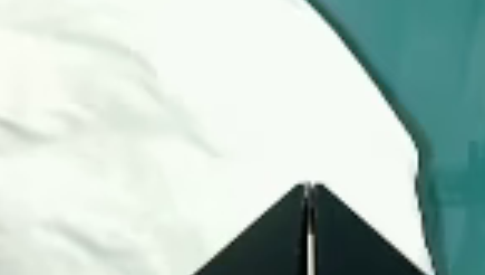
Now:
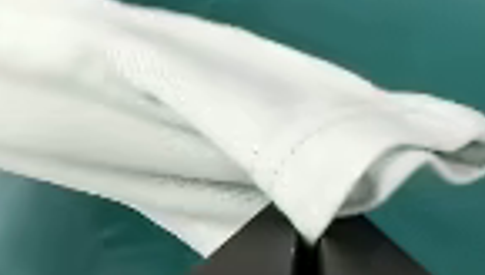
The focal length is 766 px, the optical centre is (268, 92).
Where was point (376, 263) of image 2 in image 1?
on the gripper
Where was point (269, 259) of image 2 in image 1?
on the gripper
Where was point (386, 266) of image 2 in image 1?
on the gripper
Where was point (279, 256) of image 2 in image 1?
on the gripper
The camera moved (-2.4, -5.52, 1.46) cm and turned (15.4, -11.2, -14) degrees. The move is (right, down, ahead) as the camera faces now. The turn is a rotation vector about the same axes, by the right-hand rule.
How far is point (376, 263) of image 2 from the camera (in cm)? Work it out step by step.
Match in image 1: it moves with the camera, so can't triangulate
Depth ~ 12.3 cm
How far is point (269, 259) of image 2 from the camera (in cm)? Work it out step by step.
Match in image 1: it moves with the camera, so can't triangulate
Depth ~ 12.7 cm
